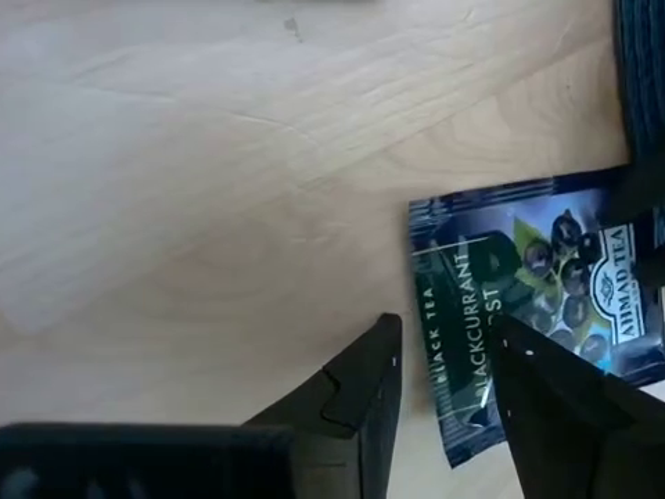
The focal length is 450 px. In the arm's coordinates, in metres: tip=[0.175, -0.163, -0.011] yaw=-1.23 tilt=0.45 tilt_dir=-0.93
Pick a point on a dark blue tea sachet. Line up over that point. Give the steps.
Dark blue tea sachet: at (553, 319)
Going straight down, the gripper lands at: (431, 332)
Offset right in the picture ≈ 0.034 m
Offset up in the picture ≈ 0.000 m
Picture right, in the arm's axes = (cos(yaw), sin(yaw)) = (cos(-1.23), sin(-1.23)) = (0.334, -0.942)
Picture up, in the arm's axes = (-sin(yaw), cos(yaw)) = (0.942, 0.334)
Move = offset right × picture right + offset up × picture up = 0.034 × (0.334, -0.942) + 0.000 × (0.942, 0.334) = (0.011, -0.032) m
Target = tip + move = (0.175, -0.163) + (0.011, -0.032) = (0.186, -0.195) m
Length of the move = √(0.011² + (-0.032)²) = 0.034 m
Lined up already (within 0.02 m)? 0.034 ≥ 0.02, so no
